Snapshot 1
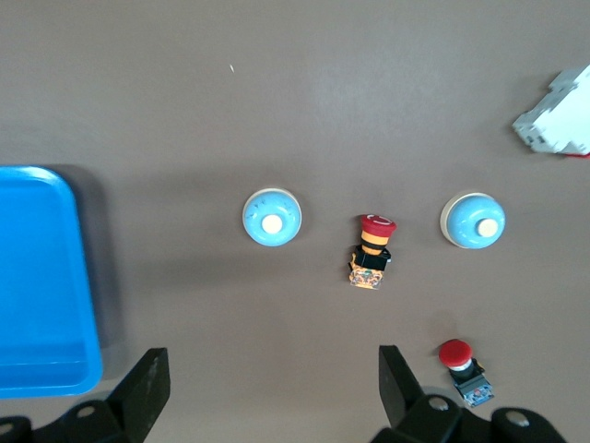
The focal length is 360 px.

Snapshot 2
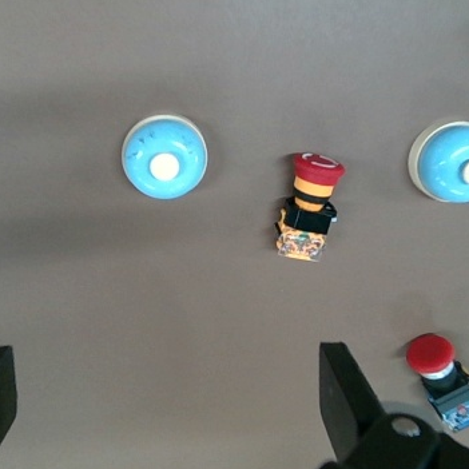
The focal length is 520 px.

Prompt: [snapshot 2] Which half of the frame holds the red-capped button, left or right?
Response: right

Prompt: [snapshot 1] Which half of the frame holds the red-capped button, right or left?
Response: right

